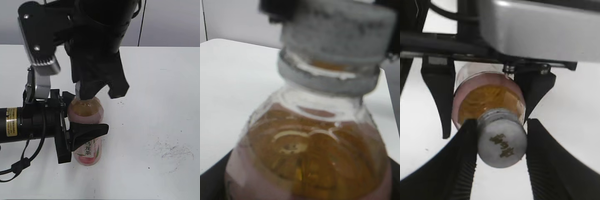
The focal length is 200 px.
depth to pixel column 580, row 103:
36.3 cm
the light-grey cap near column 501, row 143 camera distance:
10.9 cm
the bottle near column 483, row 102–the light-grey cap near column 501, row 143 distance:
4.5 cm
